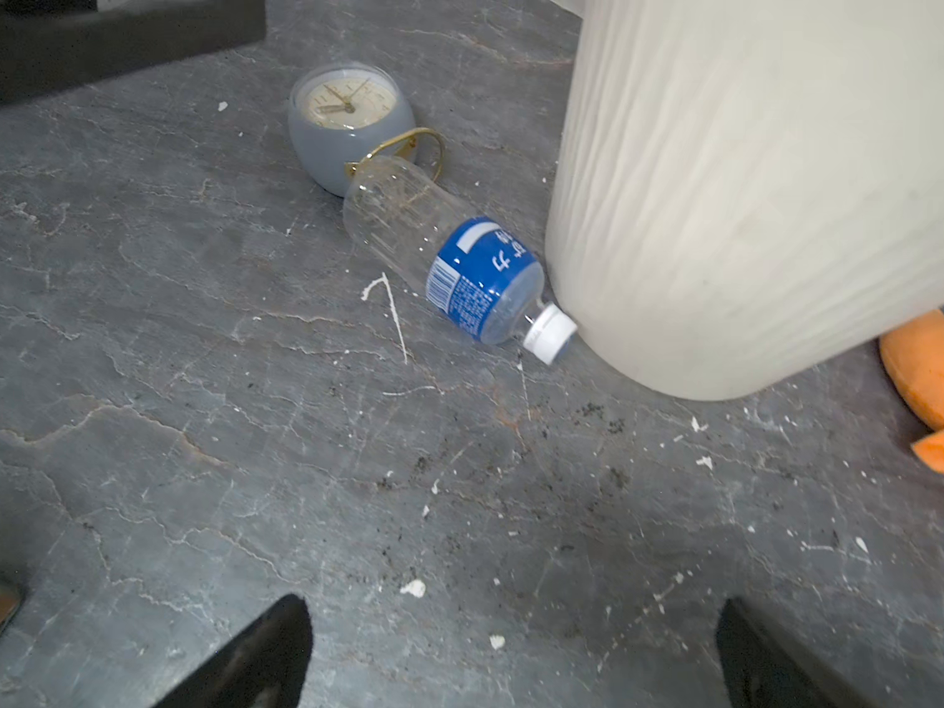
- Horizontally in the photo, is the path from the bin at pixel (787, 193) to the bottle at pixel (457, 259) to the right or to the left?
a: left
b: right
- a
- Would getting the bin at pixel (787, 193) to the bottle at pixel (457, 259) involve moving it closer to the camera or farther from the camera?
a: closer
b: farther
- b
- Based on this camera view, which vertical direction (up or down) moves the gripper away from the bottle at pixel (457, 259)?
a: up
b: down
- b
